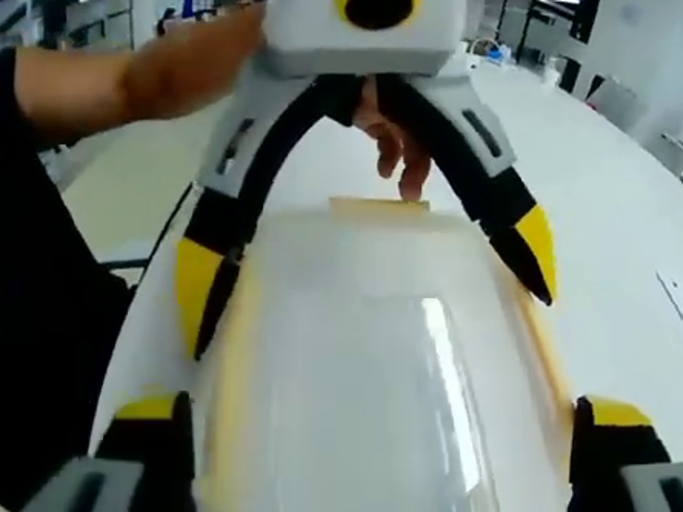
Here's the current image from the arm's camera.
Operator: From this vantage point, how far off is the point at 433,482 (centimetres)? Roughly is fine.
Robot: About 16 centimetres.
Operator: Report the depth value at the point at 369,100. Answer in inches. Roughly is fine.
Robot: About 6 inches.
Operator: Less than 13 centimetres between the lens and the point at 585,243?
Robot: No.
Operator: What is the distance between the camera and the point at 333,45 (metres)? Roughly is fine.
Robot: About 0.10 metres.
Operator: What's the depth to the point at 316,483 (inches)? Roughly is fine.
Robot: About 6 inches.
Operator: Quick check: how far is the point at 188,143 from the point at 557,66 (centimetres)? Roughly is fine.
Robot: About 250 centimetres.
